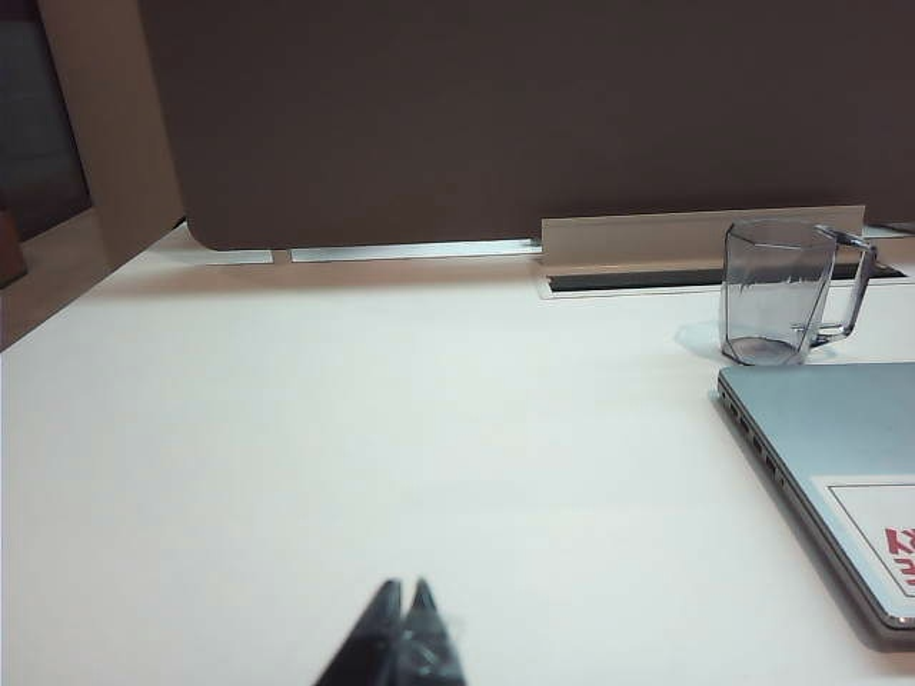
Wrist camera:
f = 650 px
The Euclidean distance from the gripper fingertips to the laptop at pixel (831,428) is 384 mm.
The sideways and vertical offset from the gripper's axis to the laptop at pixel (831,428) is 229 mm to the right and 160 mm down.
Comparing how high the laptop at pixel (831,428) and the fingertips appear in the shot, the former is higher.
